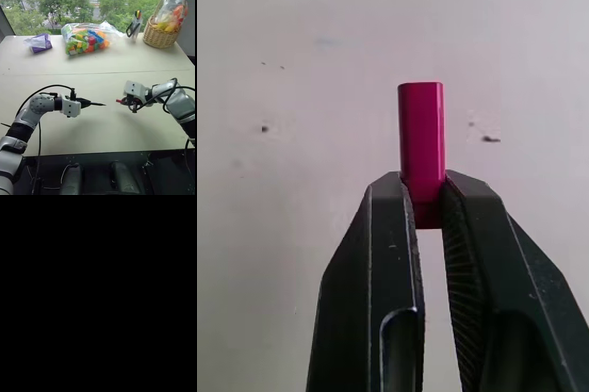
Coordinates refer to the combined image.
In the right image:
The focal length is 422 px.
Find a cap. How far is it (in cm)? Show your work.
Position in the image: (421, 139)
Opposite edges: (420, 83), (423, 227)
Span in the image = √((423 - 420)² + (227 - 83)²) = 144 px
Actual span ≈ 3.2 cm
Depth = focal length × actual span / span in the image = 422 × 3.2 / 144 = 9.4 cm
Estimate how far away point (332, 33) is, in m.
0.140
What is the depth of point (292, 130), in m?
0.133
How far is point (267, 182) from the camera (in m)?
0.128
